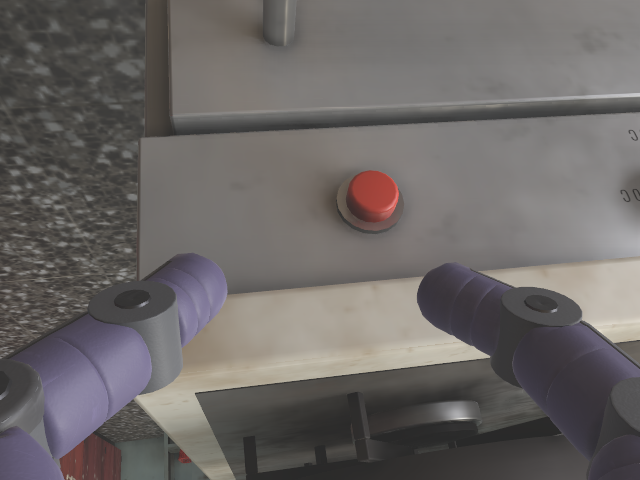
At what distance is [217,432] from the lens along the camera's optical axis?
0.971ft

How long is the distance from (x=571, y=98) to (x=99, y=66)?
40.75 inches

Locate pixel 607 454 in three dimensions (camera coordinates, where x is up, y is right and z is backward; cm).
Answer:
(-3.2, 4.2, -8.1)

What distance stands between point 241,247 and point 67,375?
0.453ft

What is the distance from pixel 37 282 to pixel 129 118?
945 millimetres

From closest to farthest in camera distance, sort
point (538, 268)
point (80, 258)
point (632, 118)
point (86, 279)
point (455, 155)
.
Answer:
point (538, 268) → point (455, 155) → point (632, 118) → point (80, 258) → point (86, 279)

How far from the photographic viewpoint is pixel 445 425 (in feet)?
1.00

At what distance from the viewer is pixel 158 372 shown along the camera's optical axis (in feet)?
0.36

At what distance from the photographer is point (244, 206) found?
0.778 feet

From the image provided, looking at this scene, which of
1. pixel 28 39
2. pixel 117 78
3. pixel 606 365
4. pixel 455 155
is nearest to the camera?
pixel 606 365

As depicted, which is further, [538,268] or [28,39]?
[28,39]

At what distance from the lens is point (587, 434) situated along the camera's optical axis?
90 mm

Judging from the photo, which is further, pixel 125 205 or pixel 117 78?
pixel 125 205

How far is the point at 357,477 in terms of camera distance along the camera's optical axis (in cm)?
24.9

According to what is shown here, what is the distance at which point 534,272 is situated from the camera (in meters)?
0.22

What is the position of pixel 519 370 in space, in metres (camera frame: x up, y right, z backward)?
(-0.026, 0.039, -0.108)

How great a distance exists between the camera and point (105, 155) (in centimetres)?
134.4

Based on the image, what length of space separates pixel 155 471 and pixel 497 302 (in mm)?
5208

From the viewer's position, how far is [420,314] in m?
0.21

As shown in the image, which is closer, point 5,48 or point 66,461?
point 5,48

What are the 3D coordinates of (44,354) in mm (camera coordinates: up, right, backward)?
(-19, -47, -93)

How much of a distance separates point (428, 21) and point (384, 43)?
0.03 m

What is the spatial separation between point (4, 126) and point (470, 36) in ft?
3.96
